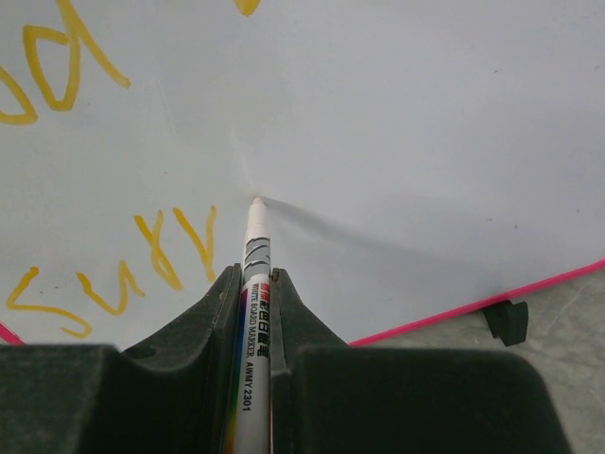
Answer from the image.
The depth of the surface at <491, 226> is 22 cm.
From the lens, the surface at <281, 61> is about 15 cm away.
Along the camera's viewing axis, the surface at <591, 189> is 22 cm out.
The distance from the camera to the surface at <420, 293> is 25 cm.
In camera coordinates, the surface at <568, 161> has a depth of 21 cm.
In the real scene, the surface at <281, 61> and the surface at <422, 142> are separated by 7 cm, point to point.
Looking through the camera, the surface at <391, 105> is about 17 cm away.
The estimated depth of the surface at <422, 142> from the camera is 18 cm.
